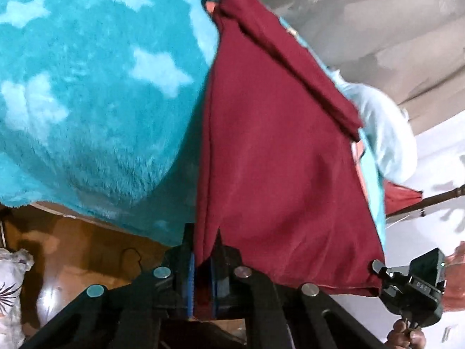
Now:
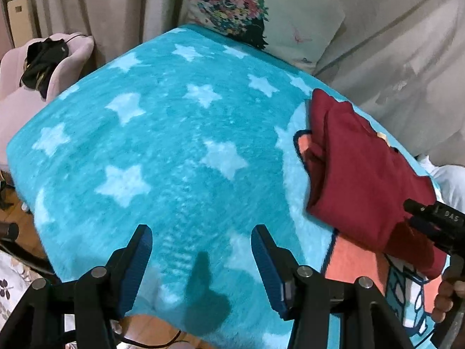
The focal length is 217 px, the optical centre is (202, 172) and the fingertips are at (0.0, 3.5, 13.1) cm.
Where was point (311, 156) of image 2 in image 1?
[220, 13]
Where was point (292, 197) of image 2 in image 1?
[199, 35]
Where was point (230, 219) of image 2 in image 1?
[134, 37]
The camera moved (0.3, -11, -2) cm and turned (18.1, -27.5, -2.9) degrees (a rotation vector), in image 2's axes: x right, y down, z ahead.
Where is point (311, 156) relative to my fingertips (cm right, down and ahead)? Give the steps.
In image 1: (220, 13)
Lens distortion: too large to triangulate
Depth by eye ≈ 26.7 cm
Right of the camera ≈ 14.8 cm
Down from the camera ≈ -2.2 cm
Offset = (right, down, depth) - fingertips = (14.8, -2.2, 26.7) - (0.0, 3.5, 13.1) = (14.8, -5.7, 13.6) cm
Between the fingers? no
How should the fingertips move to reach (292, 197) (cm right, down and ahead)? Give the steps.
In image 1: (199, 35)
Lens distortion: too large to triangulate
Depth by eye ≈ 24.0 cm
Right of the camera ≈ 10.6 cm
Down from the camera ≈ 3.0 cm
Offset = (right, down, depth) - fingertips = (10.6, 3.0, 24.0) - (0.0, 3.5, 13.1) = (10.6, -0.5, 10.9) cm
Between the fingers? no
